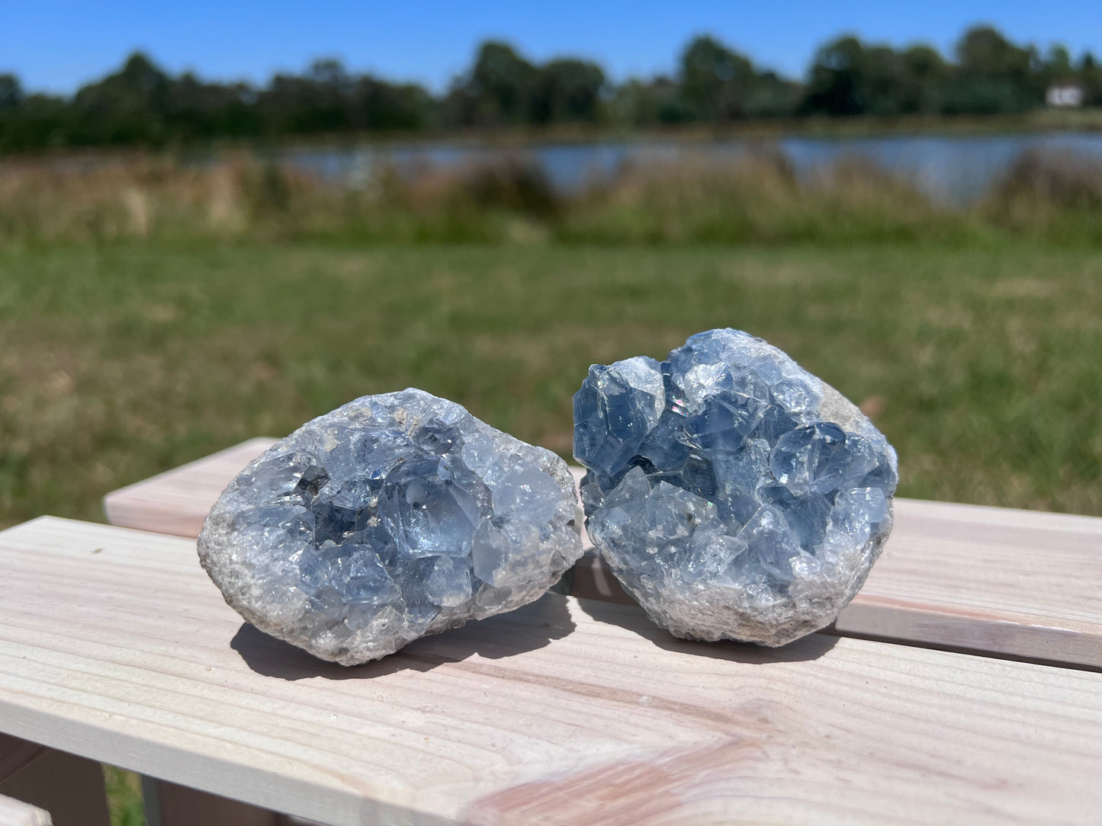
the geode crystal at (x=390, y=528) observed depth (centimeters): 34.8
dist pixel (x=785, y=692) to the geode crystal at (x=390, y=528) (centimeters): 11.1
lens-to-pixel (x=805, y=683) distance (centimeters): 33.5
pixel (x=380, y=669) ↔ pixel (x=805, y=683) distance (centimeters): 11.1
